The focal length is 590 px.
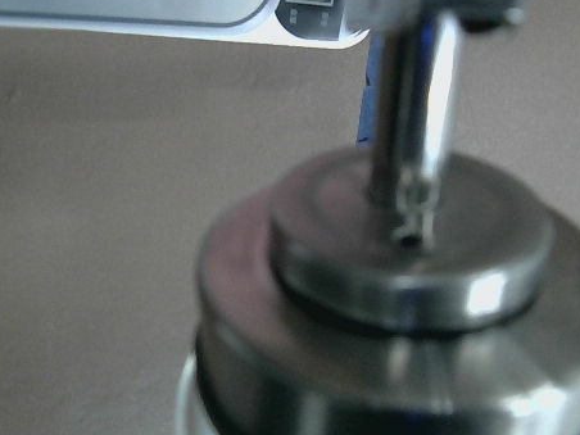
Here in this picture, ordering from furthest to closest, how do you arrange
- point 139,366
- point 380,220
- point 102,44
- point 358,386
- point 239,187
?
point 139,366
point 239,187
point 102,44
point 380,220
point 358,386

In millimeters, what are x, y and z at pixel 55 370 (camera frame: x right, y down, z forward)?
(-119, 78, 305)

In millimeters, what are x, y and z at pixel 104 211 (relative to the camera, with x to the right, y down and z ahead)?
(-86, -3, 277)

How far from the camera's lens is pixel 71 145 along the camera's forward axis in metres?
0.259

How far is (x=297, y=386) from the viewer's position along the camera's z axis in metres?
0.121

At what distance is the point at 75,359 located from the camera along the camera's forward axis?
30.6 cm

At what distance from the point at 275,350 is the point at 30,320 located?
20.3cm

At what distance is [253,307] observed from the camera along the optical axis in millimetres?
140

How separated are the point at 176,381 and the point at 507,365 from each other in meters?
0.238

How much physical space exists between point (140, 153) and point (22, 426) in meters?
0.161

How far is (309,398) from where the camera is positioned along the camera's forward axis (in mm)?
120

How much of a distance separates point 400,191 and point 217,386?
0.209 ft

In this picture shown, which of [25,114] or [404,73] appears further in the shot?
[25,114]

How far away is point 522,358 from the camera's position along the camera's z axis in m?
0.139

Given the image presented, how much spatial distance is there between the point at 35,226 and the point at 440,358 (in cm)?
20.6

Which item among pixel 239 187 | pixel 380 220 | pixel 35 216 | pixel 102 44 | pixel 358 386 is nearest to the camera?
pixel 358 386

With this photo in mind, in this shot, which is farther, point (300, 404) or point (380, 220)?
point (380, 220)

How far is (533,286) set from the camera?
163 mm

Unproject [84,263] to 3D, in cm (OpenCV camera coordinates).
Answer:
(-9.8, 2.2, 28.5)

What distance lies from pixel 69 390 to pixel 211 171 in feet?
0.455

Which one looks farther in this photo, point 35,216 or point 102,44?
point 35,216

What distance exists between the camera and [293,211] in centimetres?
15.3

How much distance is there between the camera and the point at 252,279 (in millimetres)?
150
